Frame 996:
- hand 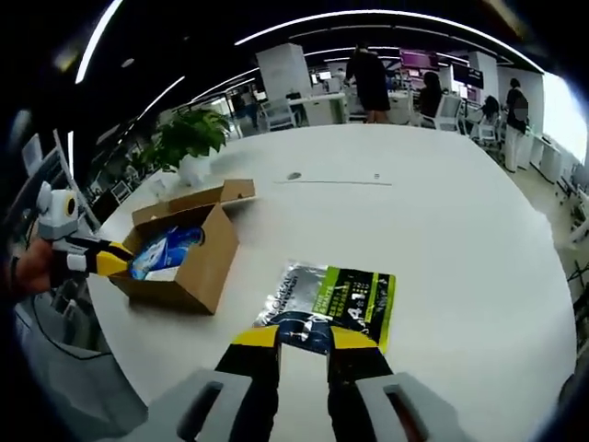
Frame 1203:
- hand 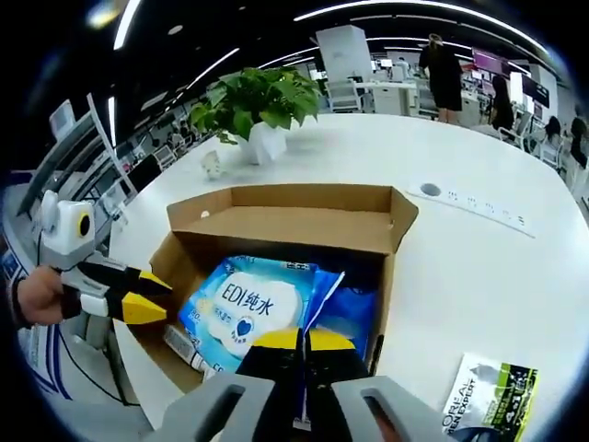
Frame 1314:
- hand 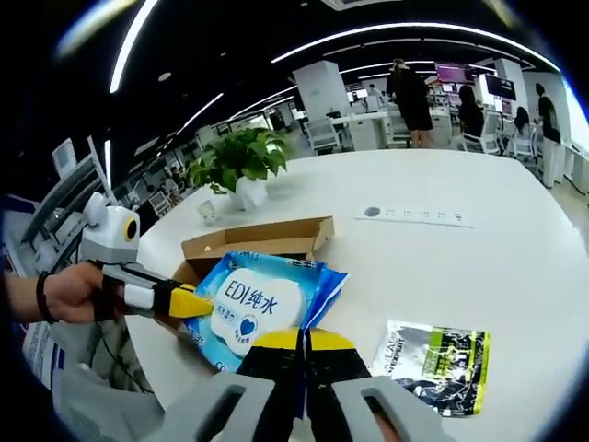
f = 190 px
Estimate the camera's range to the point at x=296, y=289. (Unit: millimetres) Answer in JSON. {"answer_mm": 137}
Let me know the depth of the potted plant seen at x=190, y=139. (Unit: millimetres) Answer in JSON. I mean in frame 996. {"answer_mm": 547}
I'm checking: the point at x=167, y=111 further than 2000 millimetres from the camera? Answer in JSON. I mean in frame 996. {"answer": true}
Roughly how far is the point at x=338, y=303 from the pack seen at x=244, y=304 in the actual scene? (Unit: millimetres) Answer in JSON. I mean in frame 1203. {"answer_mm": 79}
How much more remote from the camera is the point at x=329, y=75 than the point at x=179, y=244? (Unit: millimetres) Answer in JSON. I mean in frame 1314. {"answer_mm": 3205}
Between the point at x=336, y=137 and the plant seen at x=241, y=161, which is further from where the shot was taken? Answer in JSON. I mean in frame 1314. {"answer": "point at x=336, y=137"}
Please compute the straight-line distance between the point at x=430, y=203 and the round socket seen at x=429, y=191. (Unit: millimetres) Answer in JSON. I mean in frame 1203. {"answer_mm": 38}
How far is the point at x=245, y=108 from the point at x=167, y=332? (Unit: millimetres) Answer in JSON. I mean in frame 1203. {"answer_mm": 493}
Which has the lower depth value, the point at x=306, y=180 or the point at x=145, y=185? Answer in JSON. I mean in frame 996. {"answer": "point at x=306, y=180"}
